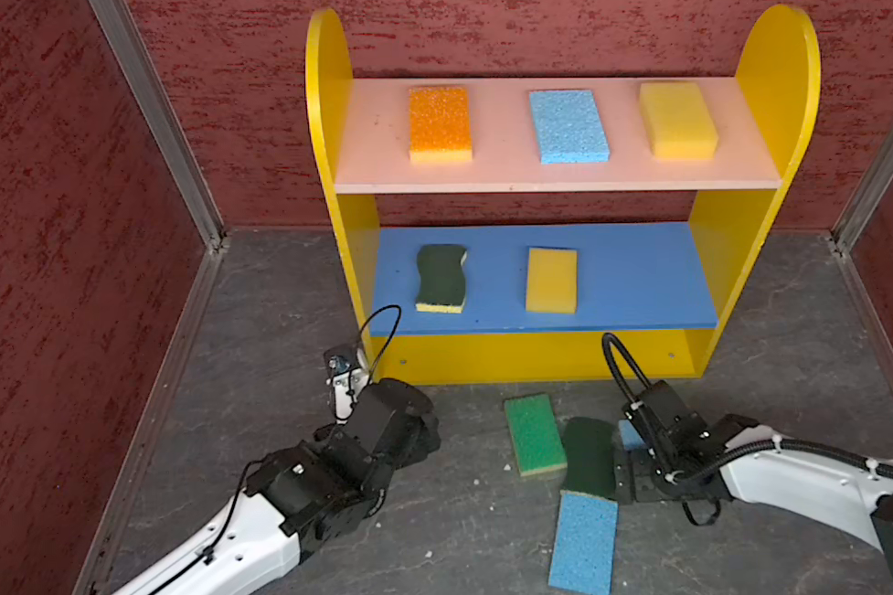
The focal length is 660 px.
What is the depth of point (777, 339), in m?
1.091
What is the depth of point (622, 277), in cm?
97.2
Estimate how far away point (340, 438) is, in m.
0.599
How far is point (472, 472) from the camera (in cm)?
94.4
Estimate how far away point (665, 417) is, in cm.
73.8
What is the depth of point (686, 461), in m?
0.679
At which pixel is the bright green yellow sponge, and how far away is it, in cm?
(539, 443), 95.0 cm
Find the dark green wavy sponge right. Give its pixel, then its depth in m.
(589, 442), 0.958 m
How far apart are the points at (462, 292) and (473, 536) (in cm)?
33.1
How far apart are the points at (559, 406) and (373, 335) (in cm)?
30.2
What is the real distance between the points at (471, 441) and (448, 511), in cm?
10.8
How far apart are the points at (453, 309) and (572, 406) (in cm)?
24.5
